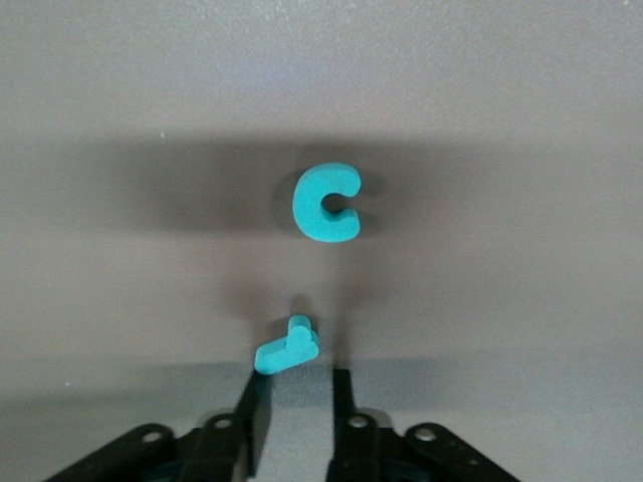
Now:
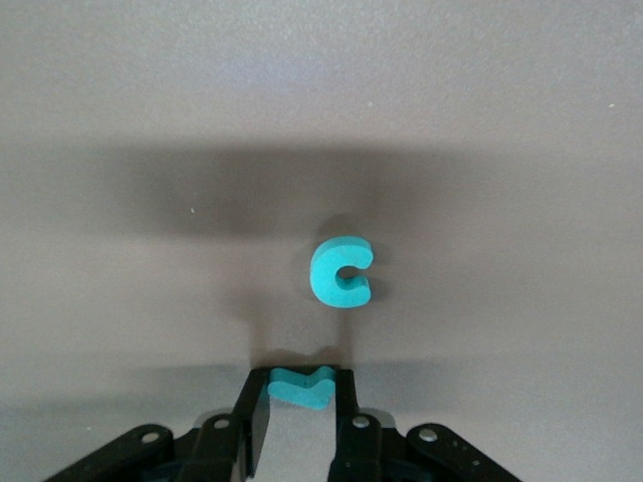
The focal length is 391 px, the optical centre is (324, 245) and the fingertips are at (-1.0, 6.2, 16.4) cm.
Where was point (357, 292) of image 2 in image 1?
[344, 223]
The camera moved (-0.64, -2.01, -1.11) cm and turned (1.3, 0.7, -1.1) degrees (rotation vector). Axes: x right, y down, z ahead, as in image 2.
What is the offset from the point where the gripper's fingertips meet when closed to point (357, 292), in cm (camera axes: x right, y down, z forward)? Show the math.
Match in image 1: (344, 223)
Lens distortion: small
With the camera's turn undone = (344, 223) rotated by (-1.3, -0.7, 1.1) degrees = (340, 232)
Disparity in y = 232 − 292 = -60 px
Pixels from centre = 232 − 245 = -13 px
Depth = (focal length × move down − pixels from centre × move ahead) / disparity = (391 × (-2.01) − (-13) × (-1.11)) / (-60) = (-785.91 − 14.43) / (-60) = -800.34 / (-60) = 13.3 cm
Right of the camera = (x − centre x) × depth / focal length = (357 − 324) × 13.3 / 391 = 1.1 cm
Down from the camera = (y − centre y) × depth / focal length = (292 − 245) × 13.3 / 391 = 1.6 cm
Offset = (right, down, depth) − fingertips = (1.1, 1.6, 13.3) − (-1.0, 6.2, 16.4) = (2.1, -4.6, -3.1) cm
Between the fingers? no
